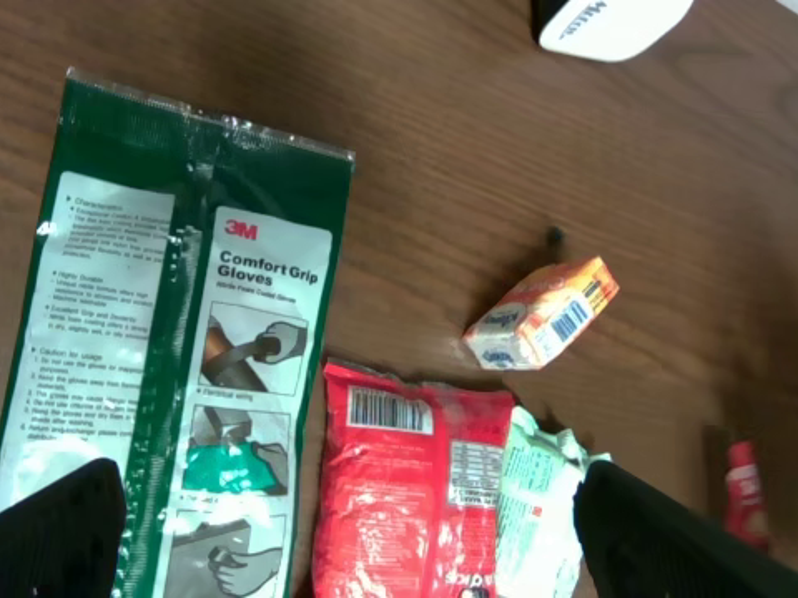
Is the green glove pack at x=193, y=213 beyond a 0.5 metres straight-line reach from the fingertips of the gripper? (Y/N)
N

Someone wants to drag the small orange box at x=551, y=306 to the green glove pack. Do they drag it right or left in the picture?
left

In image coordinates, must the green glove pack move up or down to reach the small orange box at x=551, y=306?
down

